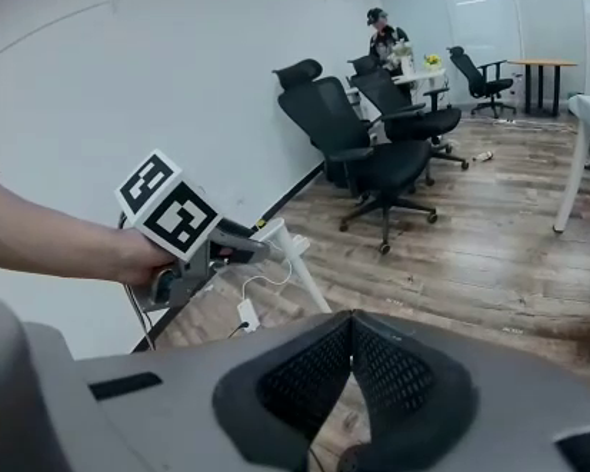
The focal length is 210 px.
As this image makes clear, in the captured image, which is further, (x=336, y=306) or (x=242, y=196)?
(x=242, y=196)

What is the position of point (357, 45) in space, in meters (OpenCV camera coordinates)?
(0.752, -2.755, 2.327)

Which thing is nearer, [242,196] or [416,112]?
[416,112]

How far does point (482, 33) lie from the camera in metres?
1.521

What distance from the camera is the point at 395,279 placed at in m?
1.054

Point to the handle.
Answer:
[295, 265]

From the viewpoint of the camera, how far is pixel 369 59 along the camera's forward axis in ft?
4.606

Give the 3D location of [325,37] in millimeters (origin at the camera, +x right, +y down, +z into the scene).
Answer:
(220, -2375, 1985)

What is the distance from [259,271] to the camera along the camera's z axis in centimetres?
162.3

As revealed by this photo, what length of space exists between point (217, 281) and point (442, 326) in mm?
1574

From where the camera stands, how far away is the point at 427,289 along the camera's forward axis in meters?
0.917

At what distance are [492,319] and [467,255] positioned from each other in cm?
38.0

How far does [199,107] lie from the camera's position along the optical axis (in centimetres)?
148.3

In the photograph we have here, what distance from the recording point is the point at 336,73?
224.2 cm

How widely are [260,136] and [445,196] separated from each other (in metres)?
1.638

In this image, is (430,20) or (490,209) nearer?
(490,209)

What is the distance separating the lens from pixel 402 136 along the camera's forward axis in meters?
1.361

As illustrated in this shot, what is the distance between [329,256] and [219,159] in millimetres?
1153
